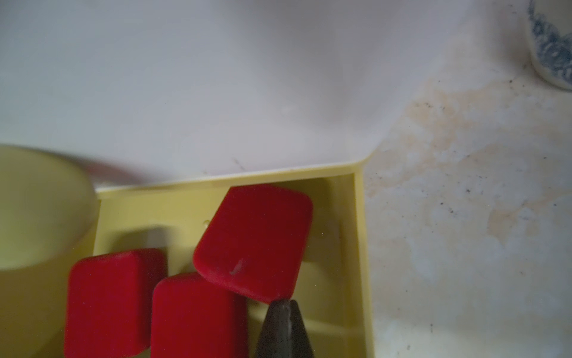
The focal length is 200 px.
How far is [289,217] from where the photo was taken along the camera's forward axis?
113mm

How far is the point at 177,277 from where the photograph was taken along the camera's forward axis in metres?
0.12

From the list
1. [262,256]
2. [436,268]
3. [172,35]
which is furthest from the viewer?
[436,268]

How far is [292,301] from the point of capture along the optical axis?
0.09m

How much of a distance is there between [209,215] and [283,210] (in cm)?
6.4

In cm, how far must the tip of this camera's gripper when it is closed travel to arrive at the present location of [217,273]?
3.5

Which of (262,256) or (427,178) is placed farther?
(427,178)

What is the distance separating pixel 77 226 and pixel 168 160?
2.7 cm

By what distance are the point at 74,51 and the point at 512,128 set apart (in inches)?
8.31

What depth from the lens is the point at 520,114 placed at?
5.20 inches

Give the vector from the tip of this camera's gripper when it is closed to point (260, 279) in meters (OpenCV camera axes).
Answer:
(-0.011, -0.010, 0.002)

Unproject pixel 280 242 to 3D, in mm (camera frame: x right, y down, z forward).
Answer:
(-1, 26, 106)

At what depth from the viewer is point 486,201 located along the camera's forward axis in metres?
0.13

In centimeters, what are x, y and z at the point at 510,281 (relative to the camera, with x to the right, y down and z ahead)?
(13.3, 5.0, 11.6)

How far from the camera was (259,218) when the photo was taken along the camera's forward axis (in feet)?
0.36

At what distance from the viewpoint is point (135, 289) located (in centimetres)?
12.4

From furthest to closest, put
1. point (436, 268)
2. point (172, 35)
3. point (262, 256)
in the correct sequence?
point (436, 268), point (262, 256), point (172, 35)

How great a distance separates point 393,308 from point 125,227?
0.20 m

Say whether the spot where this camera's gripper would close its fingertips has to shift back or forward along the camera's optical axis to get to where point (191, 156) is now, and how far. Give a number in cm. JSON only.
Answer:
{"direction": "back", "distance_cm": 3.4}

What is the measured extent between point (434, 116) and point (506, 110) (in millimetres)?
44

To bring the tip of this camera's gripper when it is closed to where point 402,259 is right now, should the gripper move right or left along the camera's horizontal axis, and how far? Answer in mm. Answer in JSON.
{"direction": "right", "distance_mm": 75}

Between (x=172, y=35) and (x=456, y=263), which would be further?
(x=456, y=263)

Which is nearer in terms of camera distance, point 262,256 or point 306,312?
point 262,256

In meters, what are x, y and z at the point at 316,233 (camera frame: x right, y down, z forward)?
(0.023, 0.027, 0.133)

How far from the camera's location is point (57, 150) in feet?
0.17

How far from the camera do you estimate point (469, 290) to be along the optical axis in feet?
0.39

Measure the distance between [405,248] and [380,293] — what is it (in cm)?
3.1
